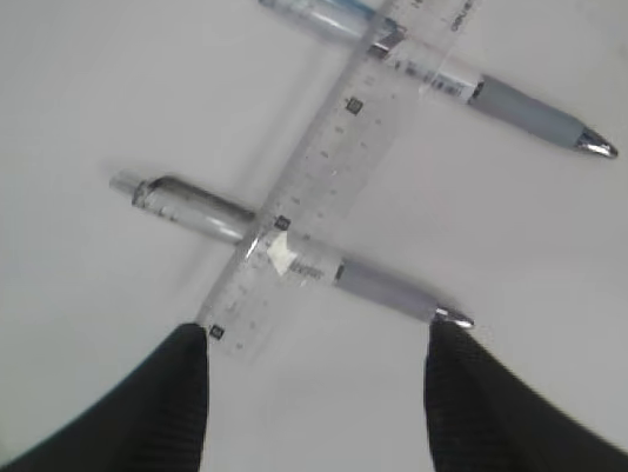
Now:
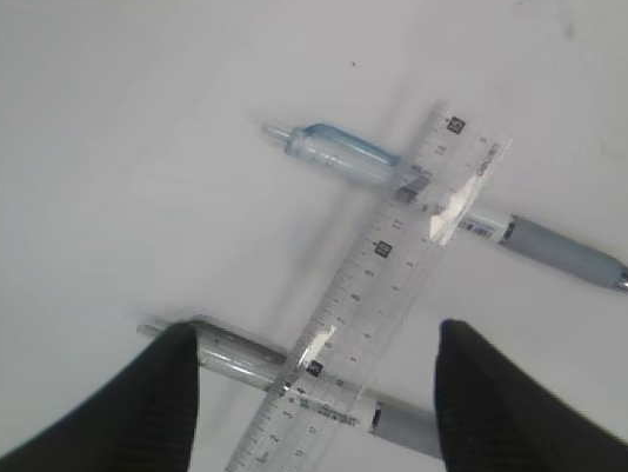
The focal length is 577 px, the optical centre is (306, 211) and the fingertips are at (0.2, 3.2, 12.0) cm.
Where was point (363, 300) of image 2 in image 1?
[332, 158]
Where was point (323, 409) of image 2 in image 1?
[290, 262]
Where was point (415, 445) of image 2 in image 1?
[378, 298]
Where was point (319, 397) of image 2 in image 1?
[286, 251]
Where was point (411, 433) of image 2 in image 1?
[373, 286]
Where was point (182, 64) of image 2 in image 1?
out of view
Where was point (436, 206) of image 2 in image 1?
[409, 63]
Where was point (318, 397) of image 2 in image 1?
[285, 251]
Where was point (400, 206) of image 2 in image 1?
[373, 62]
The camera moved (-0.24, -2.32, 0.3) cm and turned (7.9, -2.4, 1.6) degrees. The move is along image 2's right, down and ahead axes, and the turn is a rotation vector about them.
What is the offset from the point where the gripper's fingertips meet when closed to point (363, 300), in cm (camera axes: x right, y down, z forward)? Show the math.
Same point in image 1: (332, 158)
Lens distortion: small
Corrected for the turn = (332, 158) rotated by (-7.9, 2.4, -1.6) degrees = (356, 237)
Shift in y = 237 - 300 = -63 px
Pixels from centre = 237 - 211 = 26 px
Depth = (focal length × move down - pixels from centre × move ahead) / shift = (577 × (-2.32) - 26 × 0.3) / (-63) = (-1338.64 - 7.8) / (-63) = -1346.44 / (-63) = 21.4 cm
Right of the camera = (x - centre x) × depth / focal length = (363 - 306) × 21.4 / 577 = 2.1 cm
Down from the camera = (y - centre y) × depth / focal length = (300 - 211) × 21.4 / 577 = 3.3 cm
From the fingertips = (right, down, depth) - fingertips = (2.1, 3.3, 21.4) - (0.2, 3.2, 12.0) = (1.9, 0.1, 9.4) cm
Is that point where the fingertips would close? no
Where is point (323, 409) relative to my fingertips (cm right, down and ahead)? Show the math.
Same point in image 1: (290, 262)
Lens distortion: small
Corrected for the turn = (290, 262) rotated by (-7.9, 2.4, -1.6) degrees = (317, 344)
Shift in y = 344 - 409 = -65 px
Pixels from centre = 344 - 211 = 133 px
Depth = (focal length × move down - pixels from centre × move ahead) / shift = (577 × (-2.32) - 133 × 0.3) / (-65) = (-1338.64 - 39.9) / (-65) = -1378.54 / (-65) = 21.2 cm
Right of the camera = (x - centre x) × depth / focal length = (323 - 306) × 21.2 / 577 = 0.6 cm
Down from the camera = (y - centre y) × depth / focal length = (409 - 211) × 21.2 / 577 = 7.3 cm
From the fingertips = (right, down, depth) - fingertips = (0.6, 7.3, 21.2) - (0.2, 3.2, 12.0) = (0.4, 4.1, 9.2) cm
Is that point where the fingertips would close? no
